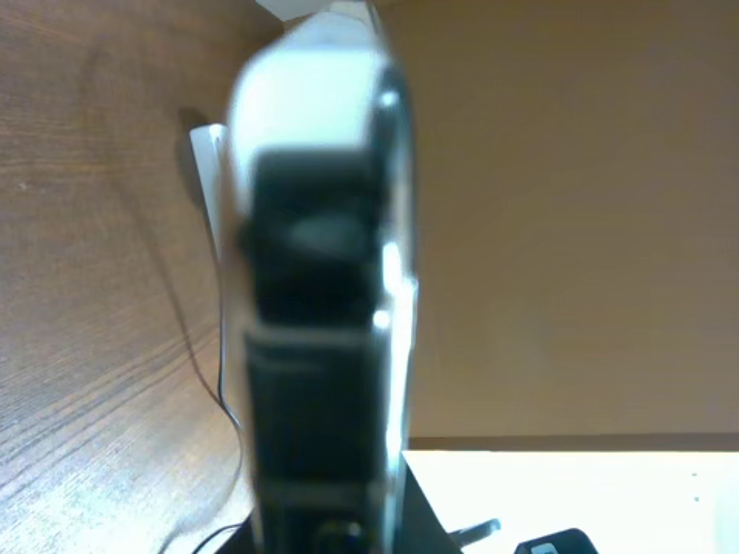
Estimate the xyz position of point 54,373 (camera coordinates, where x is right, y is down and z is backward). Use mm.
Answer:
(-201, 62, -311)

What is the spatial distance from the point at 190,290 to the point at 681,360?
776 mm

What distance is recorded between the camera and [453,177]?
0.854 metres

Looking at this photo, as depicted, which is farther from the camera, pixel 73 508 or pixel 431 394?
pixel 431 394

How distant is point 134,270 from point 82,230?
0.059m

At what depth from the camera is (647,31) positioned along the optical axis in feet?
2.516

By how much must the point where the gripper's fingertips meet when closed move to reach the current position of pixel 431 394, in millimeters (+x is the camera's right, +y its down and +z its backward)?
(118, 184, -833)

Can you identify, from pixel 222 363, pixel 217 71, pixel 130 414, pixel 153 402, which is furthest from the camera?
pixel 217 71

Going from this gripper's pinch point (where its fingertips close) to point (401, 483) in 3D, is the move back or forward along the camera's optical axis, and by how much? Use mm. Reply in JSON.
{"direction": "back", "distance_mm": 22}

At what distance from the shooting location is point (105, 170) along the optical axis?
38.4cm

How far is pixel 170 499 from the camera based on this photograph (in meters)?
0.403

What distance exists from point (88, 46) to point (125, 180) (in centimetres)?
10.5

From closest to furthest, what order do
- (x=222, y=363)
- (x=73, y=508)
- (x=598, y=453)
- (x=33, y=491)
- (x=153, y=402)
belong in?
(x=33, y=491) → (x=73, y=508) → (x=153, y=402) → (x=222, y=363) → (x=598, y=453)

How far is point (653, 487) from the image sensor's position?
6.795ft

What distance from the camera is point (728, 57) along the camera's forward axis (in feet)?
2.463

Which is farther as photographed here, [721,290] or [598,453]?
[598,453]

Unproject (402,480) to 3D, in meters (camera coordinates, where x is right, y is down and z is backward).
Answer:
(0.005, 0.030, -0.074)

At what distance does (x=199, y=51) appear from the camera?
55.8 cm

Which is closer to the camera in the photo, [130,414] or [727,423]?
[130,414]

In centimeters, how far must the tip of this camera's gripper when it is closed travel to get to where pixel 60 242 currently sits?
31.7

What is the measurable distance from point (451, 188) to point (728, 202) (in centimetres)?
42.2

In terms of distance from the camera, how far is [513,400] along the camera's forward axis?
2.935 feet

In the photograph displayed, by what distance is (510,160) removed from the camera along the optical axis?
2.729 feet

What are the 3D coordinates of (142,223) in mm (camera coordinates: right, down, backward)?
(-193, -45, -419)

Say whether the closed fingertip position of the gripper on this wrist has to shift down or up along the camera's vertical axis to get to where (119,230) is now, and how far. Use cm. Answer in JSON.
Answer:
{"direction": "up", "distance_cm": 7.1}

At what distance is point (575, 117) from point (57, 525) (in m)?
0.830

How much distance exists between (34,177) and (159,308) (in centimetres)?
14.6
